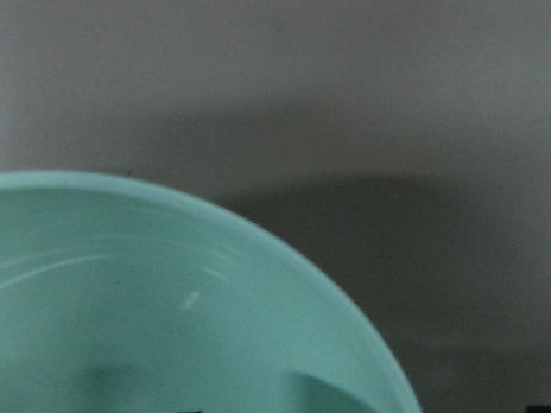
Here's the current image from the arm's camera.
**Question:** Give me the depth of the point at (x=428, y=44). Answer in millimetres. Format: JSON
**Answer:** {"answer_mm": 164}

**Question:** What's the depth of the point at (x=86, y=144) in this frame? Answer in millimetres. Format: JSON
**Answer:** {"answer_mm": 173}

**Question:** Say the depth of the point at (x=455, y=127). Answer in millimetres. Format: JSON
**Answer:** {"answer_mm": 166}

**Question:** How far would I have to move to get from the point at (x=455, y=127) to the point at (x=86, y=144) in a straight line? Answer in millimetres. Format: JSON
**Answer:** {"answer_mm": 113}

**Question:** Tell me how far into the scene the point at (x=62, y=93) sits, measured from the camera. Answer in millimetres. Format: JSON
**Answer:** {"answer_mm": 172}

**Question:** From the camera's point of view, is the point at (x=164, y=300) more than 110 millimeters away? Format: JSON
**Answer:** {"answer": true}

